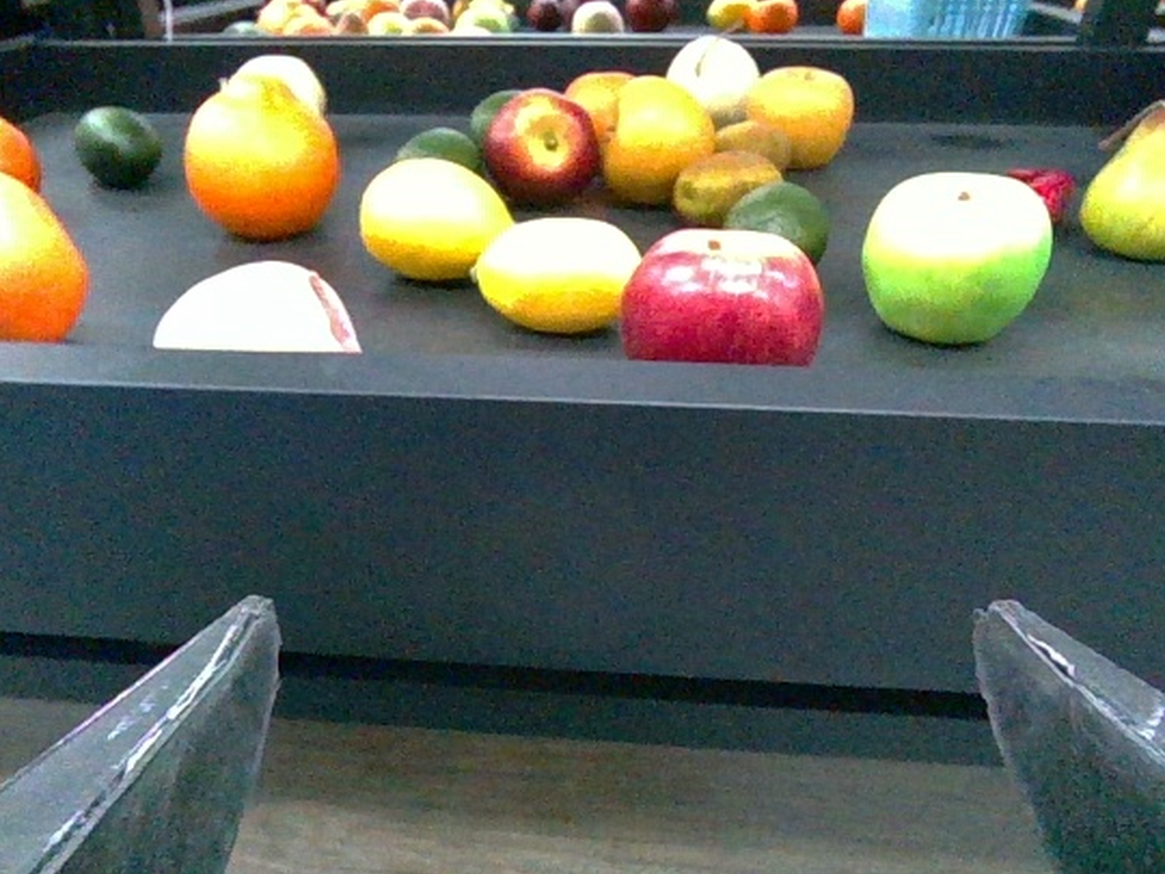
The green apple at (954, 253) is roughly 0.081 m across.
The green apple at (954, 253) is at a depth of 0.367 m.
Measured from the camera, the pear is 0.483 m away.
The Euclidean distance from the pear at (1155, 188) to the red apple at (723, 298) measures 0.343 m.
